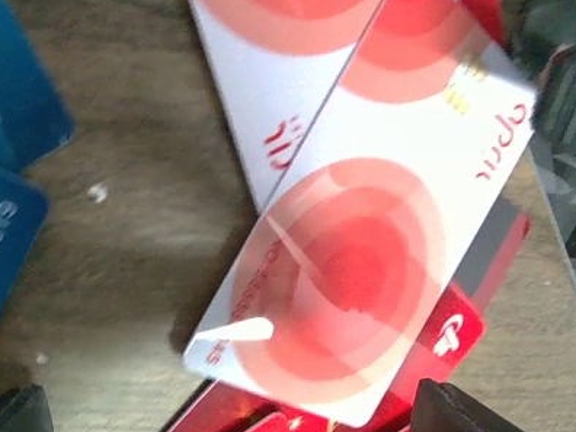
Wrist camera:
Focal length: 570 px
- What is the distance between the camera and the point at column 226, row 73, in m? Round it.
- about 0.09 m
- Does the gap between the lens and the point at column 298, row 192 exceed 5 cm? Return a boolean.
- true
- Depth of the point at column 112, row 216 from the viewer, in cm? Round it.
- about 9 cm
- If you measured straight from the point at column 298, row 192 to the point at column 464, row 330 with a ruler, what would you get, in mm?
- about 64 mm
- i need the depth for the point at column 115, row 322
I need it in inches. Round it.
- about 4 in
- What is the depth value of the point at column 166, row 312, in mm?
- about 101 mm
